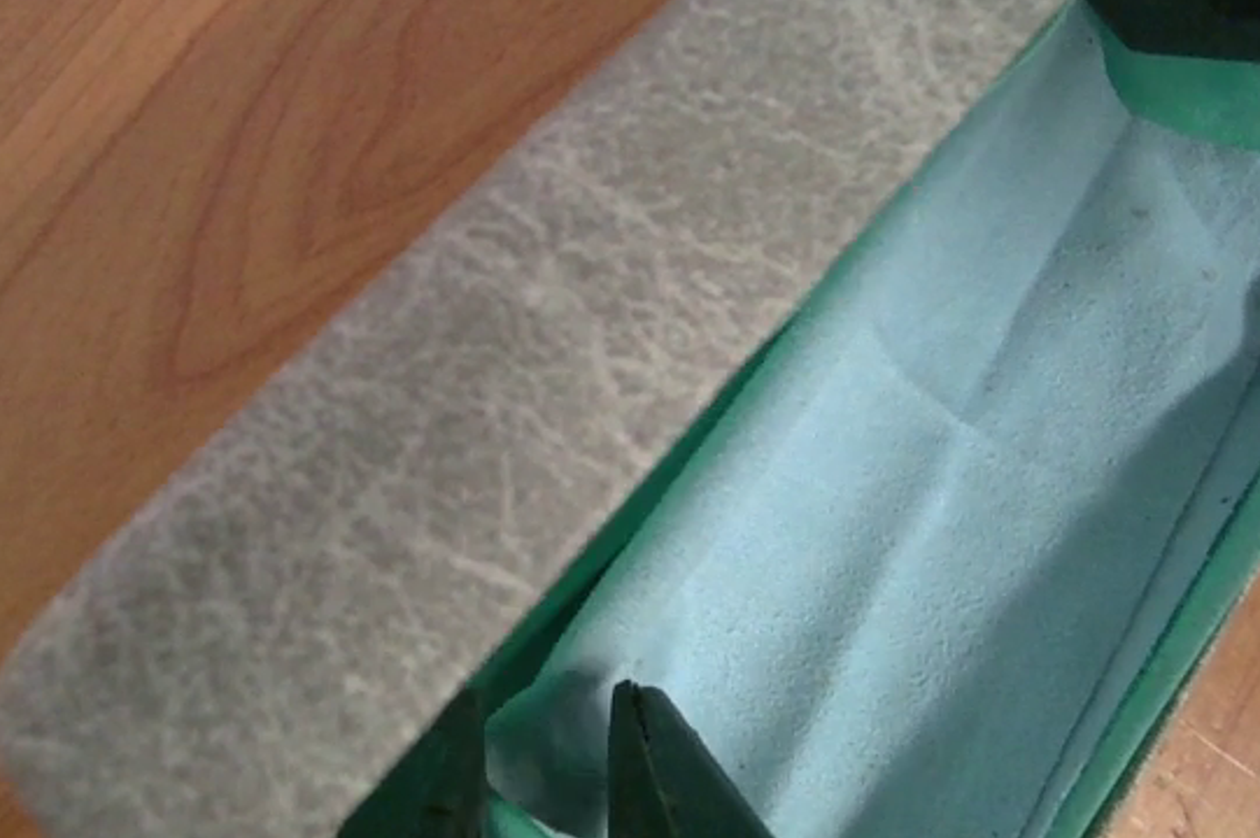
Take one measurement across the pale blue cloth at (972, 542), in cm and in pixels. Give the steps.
Physical size ≈ 6.4 cm
Edges: (755, 378), (1138, 667)
Apparent size = √((1138 - 755)² + (667 - 378)²) = 480 px
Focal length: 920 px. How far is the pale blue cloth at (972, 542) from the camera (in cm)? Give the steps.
Depth = focal length × physical size / apparent size = 920 × 6.4 / 480 = 12.3 cm
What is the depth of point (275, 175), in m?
0.133
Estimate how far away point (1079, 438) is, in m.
0.127
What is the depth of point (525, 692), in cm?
10.6
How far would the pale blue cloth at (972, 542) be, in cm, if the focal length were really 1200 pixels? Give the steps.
Depth = focal length × physical size / apparent size = 1200 × 6.4 / 480 = 16.0 cm
